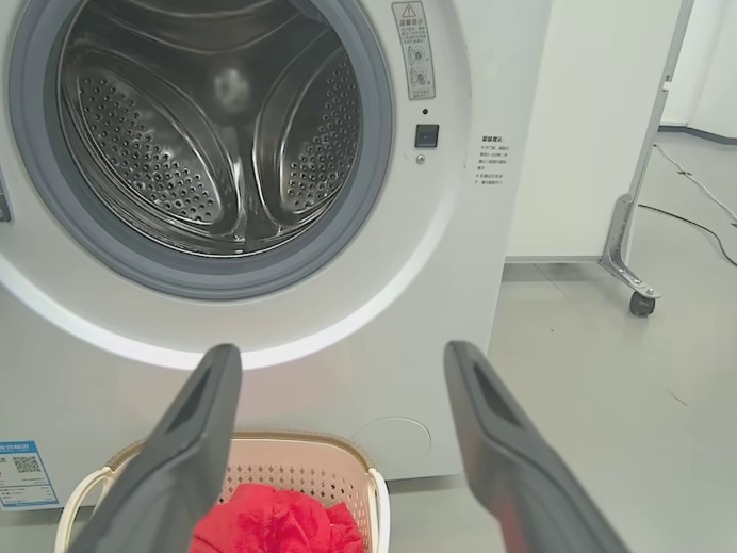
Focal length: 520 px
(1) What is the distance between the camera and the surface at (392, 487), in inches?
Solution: 26.4 inches
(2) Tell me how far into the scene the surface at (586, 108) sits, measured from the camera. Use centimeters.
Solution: 108.6 centimeters
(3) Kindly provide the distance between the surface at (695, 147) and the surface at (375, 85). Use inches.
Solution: 107.5 inches
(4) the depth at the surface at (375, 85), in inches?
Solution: 17.0 inches
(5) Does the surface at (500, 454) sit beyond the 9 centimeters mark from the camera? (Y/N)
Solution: N
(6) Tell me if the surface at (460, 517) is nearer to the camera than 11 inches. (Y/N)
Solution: N
